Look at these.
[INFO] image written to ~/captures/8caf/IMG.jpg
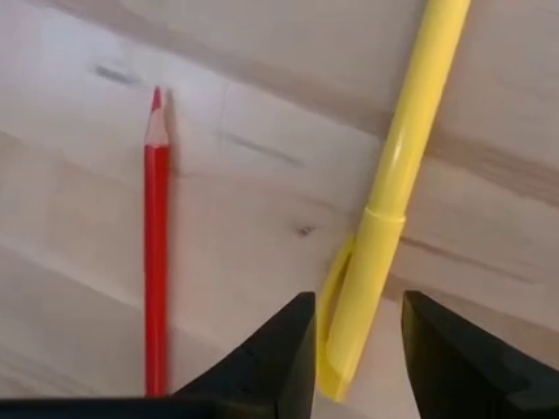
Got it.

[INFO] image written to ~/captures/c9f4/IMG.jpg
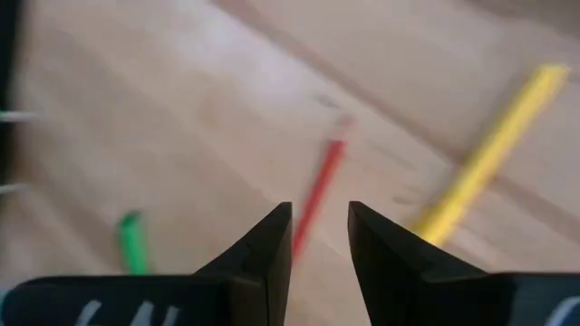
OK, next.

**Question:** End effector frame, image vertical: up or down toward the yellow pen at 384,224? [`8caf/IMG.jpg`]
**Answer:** up

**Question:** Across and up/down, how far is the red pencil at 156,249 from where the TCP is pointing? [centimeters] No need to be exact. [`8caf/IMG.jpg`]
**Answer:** 6cm to the left, 0cm up

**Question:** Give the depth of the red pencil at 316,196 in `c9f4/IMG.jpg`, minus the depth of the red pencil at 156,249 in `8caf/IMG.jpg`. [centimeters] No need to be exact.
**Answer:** 5cm

